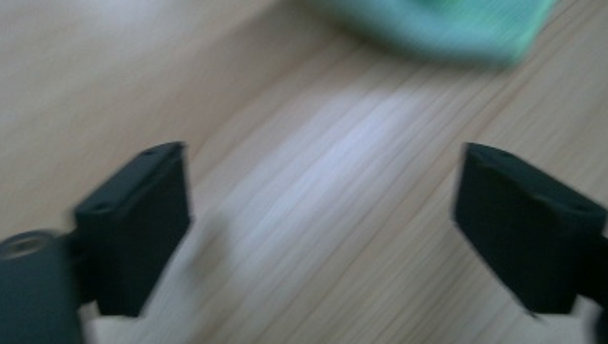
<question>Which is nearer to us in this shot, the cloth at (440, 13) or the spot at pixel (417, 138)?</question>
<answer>The spot at pixel (417, 138) is closer to the camera.</answer>
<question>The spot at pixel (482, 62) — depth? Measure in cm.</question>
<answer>Roughly 16.0 cm from the viewpoint.</answer>
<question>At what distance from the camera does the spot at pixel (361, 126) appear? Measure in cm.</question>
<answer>That's 14.3 cm.</answer>
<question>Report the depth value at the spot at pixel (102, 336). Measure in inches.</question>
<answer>It's 4.0 in away.</answer>
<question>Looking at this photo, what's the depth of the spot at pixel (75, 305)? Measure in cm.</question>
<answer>It's roughly 5.5 cm from the lens.</answer>
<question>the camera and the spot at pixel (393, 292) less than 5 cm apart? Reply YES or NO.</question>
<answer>NO.</answer>
